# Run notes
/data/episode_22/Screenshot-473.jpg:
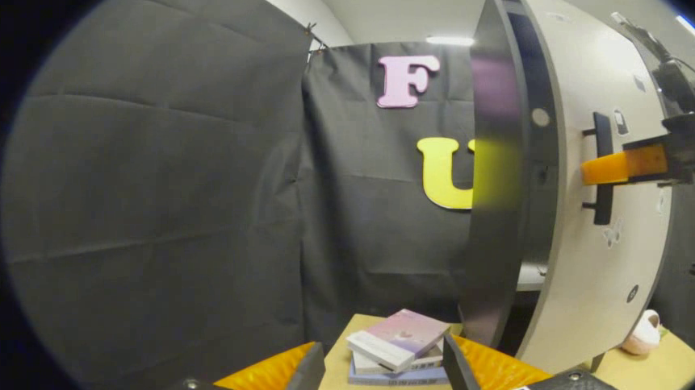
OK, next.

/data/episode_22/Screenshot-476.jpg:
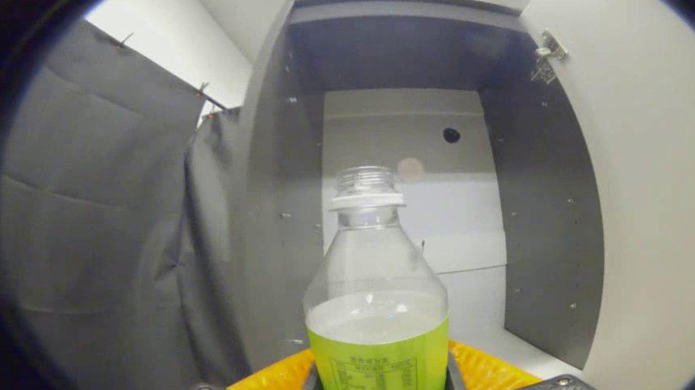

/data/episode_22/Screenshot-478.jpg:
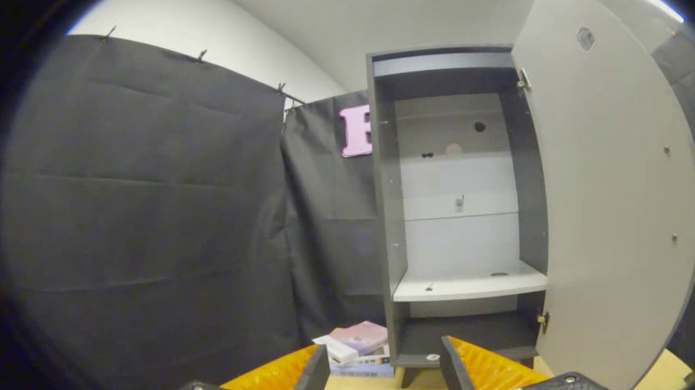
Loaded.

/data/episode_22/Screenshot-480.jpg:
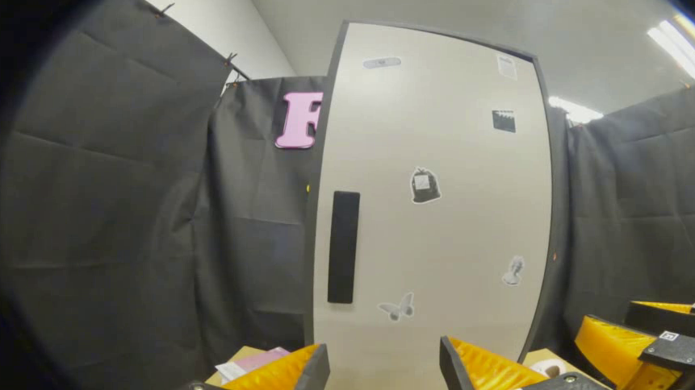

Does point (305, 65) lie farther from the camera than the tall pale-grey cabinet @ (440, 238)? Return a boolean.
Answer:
True
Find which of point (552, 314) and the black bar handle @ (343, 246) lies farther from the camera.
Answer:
point (552, 314)
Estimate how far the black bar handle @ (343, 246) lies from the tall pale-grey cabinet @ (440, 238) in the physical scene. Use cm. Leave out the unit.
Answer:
13.6
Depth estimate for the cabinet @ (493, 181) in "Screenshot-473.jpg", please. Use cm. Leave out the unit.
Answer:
43.6
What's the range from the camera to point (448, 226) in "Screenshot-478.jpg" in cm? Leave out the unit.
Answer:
78.5
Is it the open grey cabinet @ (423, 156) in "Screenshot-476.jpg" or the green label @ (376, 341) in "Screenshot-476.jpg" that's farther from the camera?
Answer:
open grey cabinet
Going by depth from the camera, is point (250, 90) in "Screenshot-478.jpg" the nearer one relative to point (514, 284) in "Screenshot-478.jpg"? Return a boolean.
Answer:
False
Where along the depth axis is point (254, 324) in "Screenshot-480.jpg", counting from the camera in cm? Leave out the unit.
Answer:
91.7
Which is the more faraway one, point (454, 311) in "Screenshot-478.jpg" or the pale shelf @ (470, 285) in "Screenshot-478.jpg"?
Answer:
point (454, 311) in "Screenshot-478.jpg"
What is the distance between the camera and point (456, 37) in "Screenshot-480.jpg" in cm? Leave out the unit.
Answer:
38.5
